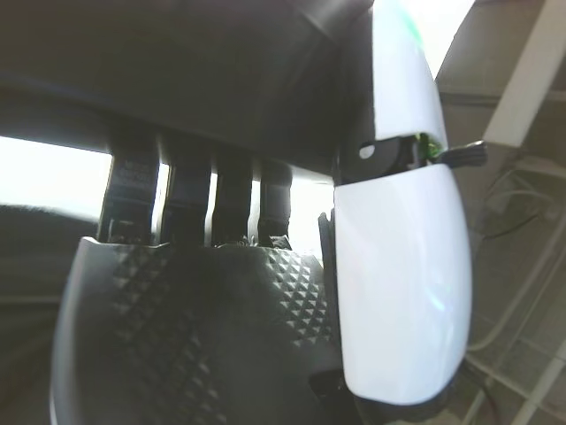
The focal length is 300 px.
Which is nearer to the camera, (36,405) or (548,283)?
(36,405)

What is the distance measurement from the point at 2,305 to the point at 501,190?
2.425m

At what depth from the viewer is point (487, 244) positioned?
2.034 m

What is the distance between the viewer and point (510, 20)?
1812mm

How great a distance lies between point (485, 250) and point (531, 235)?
0.288m

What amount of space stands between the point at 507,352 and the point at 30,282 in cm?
244.5

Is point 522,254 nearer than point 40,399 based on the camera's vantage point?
No

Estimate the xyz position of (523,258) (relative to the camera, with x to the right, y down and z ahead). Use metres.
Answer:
(1.537, 0.162, 1.911)

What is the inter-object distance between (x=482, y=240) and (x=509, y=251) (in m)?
0.176

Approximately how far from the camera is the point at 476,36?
1941mm

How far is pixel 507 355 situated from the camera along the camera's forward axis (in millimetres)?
1893

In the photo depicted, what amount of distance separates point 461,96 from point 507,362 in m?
1.810

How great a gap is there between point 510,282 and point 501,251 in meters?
0.214

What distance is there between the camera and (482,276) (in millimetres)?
2052

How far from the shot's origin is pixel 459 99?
2.005 metres

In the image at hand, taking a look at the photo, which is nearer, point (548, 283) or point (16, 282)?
point (16, 282)

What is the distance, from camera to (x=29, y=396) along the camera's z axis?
440 millimetres

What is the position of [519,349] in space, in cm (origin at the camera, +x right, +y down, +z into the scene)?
(148.0, 75.3, 186.5)

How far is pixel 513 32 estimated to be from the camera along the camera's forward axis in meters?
1.802

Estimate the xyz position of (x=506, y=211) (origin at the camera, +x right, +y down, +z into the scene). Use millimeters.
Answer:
(1438, -151, 1945)

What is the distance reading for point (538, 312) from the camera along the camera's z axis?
184.2cm
